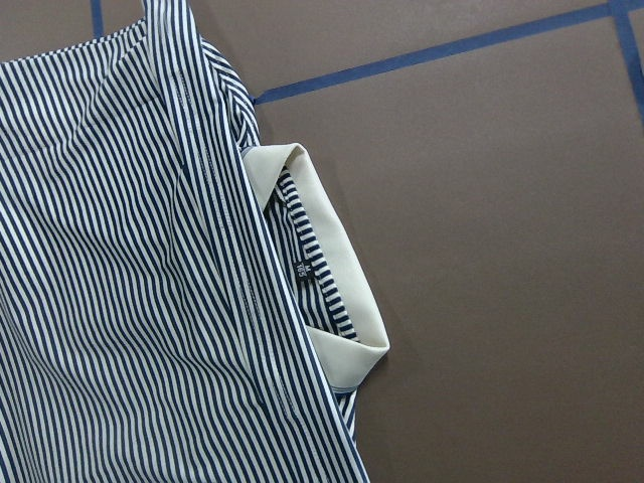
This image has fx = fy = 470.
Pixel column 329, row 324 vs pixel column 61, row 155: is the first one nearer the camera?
yes
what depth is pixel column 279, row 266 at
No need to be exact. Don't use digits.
thirty centimetres
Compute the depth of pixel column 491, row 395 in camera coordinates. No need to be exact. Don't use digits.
thirty centimetres
